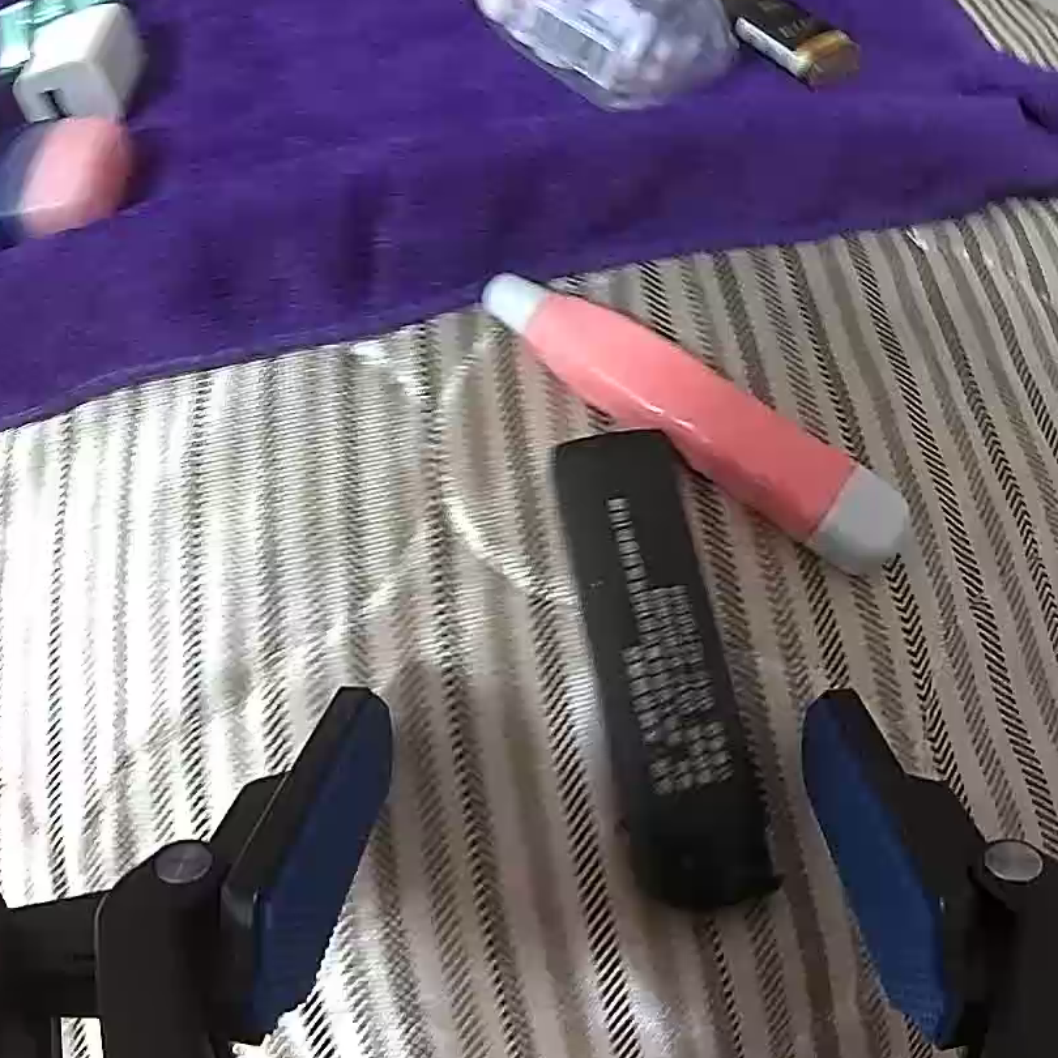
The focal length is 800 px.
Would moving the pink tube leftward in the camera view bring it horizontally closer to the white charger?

yes

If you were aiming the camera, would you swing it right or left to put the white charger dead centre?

left

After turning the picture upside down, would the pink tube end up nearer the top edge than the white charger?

yes

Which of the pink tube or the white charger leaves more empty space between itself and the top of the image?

the pink tube

